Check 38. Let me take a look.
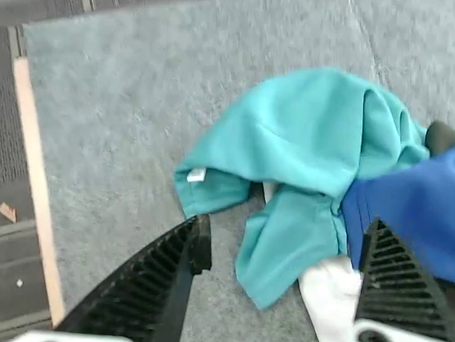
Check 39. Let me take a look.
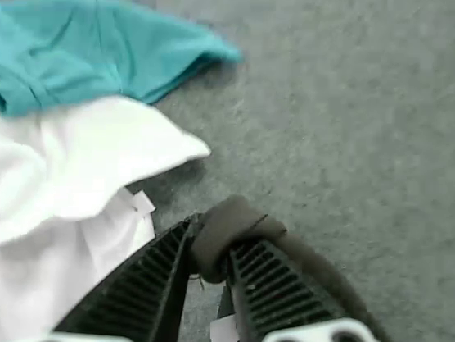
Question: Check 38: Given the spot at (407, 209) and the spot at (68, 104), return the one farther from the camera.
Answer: spot at (68, 104)

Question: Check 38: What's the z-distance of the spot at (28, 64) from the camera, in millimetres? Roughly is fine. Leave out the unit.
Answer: 323

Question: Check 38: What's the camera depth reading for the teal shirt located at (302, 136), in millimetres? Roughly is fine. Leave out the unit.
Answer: 270

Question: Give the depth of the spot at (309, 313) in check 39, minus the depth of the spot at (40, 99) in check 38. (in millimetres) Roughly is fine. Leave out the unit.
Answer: -234

